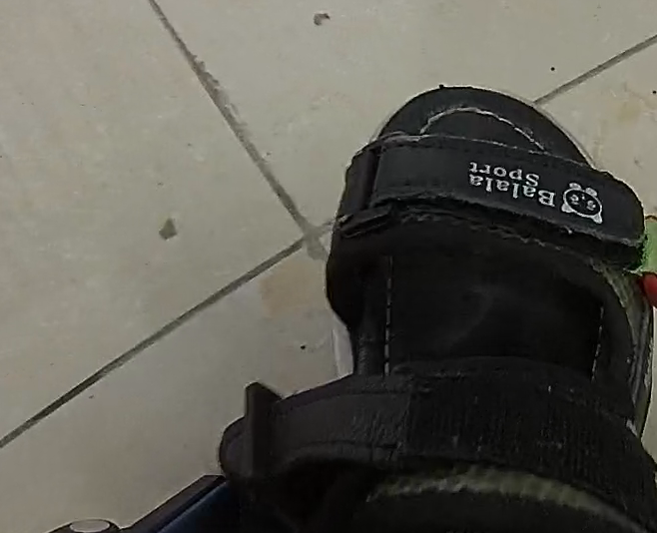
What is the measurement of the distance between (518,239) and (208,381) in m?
0.104

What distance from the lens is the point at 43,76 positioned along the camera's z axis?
0.250 meters

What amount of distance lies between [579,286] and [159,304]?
0.126 metres

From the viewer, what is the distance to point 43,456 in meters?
0.199

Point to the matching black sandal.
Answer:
[490, 319]

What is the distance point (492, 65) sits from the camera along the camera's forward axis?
235 mm

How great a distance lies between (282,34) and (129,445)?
5.59 inches

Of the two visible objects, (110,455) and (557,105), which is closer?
(110,455)

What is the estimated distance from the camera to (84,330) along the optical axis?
8.35 inches

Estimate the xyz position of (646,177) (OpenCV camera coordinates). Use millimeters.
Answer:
(98, -29, 216)

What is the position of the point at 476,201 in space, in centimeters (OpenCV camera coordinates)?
(2.7, -1.2, 13.6)

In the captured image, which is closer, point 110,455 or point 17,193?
point 110,455

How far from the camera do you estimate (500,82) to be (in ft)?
0.763

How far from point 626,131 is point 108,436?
0.183 m

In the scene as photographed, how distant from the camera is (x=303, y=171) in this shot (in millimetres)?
225

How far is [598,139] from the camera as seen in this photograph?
222 millimetres

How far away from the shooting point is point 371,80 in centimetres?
23.6
